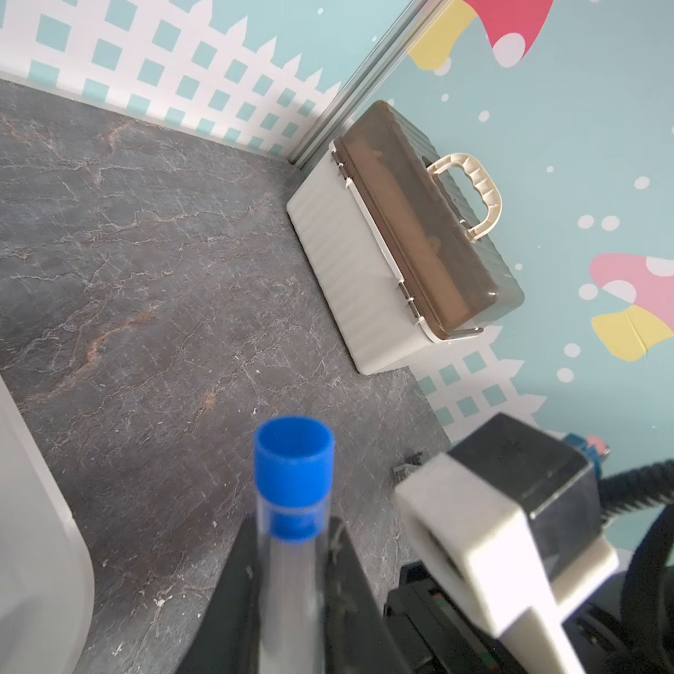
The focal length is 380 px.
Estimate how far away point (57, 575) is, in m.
0.200
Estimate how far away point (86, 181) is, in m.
0.397
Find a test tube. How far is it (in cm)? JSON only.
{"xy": [292, 443], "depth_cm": 6.9}
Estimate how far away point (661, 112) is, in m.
0.469
